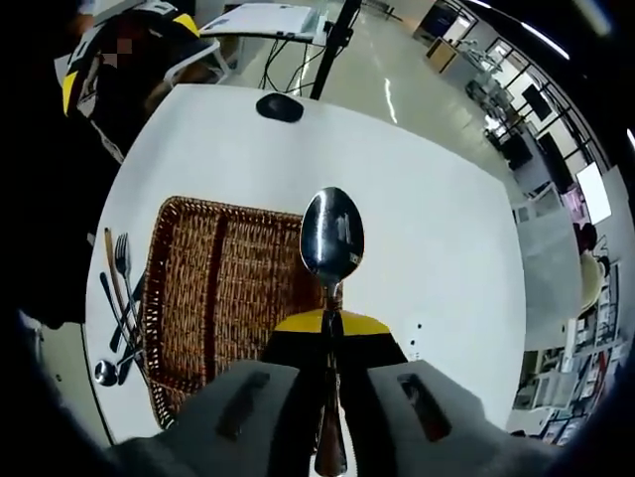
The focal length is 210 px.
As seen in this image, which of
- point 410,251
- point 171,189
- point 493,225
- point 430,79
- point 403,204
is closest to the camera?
point 171,189

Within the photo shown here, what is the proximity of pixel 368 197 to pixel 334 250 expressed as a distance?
0.269 m

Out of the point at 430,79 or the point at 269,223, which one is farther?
the point at 430,79

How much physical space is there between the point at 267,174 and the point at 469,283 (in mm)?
493

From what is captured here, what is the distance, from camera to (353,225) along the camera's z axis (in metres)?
0.143

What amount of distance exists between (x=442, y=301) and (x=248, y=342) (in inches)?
14.01

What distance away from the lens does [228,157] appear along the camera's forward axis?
32.5cm

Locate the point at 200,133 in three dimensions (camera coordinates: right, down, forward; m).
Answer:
(-0.242, -0.169, 0.323)

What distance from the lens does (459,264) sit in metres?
0.405

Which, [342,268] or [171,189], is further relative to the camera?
[171,189]

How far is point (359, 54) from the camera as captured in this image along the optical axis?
242.1 centimetres

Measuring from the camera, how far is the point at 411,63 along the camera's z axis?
298.0 centimetres

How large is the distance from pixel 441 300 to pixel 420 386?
1.251 feet

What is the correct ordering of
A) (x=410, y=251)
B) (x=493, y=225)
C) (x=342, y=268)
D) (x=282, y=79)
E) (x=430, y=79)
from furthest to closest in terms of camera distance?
(x=430, y=79), (x=282, y=79), (x=493, y=225), (x=410, y=251), (x=342, y=268)

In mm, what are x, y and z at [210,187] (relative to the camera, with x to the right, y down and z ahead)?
(-187, -56, 297)

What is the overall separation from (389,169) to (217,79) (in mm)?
918

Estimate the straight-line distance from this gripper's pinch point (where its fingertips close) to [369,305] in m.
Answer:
0.206

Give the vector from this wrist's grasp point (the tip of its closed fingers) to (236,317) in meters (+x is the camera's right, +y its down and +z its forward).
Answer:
(-0.133, 0.072, 0.113)

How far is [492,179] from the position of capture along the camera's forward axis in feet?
2.084

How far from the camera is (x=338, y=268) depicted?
0.440ft

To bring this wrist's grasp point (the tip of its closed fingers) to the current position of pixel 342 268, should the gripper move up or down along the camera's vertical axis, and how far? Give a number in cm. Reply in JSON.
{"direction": "up", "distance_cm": 2.5}

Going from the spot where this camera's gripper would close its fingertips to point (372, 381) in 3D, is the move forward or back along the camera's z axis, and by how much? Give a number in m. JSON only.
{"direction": "back", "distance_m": 0.076}

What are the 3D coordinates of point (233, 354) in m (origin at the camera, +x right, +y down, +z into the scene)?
(-0.125, 0.176, 0.219)

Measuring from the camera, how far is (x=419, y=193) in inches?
17.17

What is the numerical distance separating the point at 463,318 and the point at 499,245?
1.014 ft

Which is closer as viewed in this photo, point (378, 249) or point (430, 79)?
point (378, 249)

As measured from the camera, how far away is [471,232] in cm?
46.1
